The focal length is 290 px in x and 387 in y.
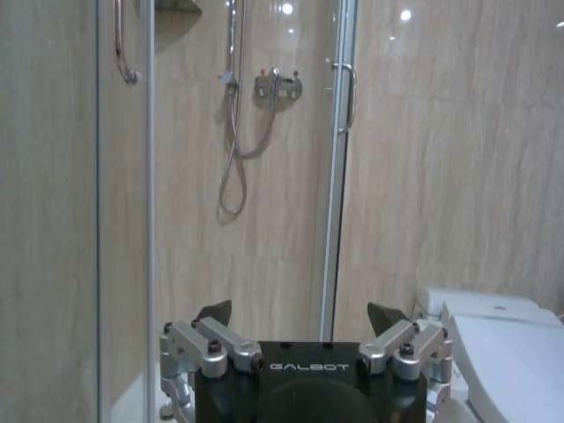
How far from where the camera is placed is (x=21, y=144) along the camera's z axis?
28.11 inches

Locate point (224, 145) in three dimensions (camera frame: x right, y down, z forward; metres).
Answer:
(-0.288, -0.230, 1.299)

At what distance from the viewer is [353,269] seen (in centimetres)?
130.4

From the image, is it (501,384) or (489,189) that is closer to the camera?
(501,384)

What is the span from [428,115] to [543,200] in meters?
0.56

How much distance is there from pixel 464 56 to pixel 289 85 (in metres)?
0.75

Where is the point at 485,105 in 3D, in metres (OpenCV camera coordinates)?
(0.847, -0.347, 1.222)

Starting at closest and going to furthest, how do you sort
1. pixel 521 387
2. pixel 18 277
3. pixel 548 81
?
pixel 18 277, pixel 521 387, pixel 548 81

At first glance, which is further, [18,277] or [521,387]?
[521,387]

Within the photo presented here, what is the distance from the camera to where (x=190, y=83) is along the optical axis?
1286 mm

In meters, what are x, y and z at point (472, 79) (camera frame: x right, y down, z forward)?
(0.791, -0.427, 1.218)

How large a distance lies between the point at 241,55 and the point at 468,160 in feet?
3.45

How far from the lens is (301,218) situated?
130.1 cm

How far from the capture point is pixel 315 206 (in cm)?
127.8

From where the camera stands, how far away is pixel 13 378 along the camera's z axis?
73.4cm

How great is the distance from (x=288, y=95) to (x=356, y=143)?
0.34 m

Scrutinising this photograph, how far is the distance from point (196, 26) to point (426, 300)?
131.5 centimetres

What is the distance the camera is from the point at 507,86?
1211 mm

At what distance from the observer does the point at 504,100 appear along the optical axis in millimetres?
1216

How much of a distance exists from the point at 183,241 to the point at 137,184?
0.28 metres

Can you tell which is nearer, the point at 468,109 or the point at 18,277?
the point at 18,277

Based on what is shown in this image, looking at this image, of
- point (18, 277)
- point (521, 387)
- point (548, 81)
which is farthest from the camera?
point (548, 81)

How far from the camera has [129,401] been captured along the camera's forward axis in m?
1.19
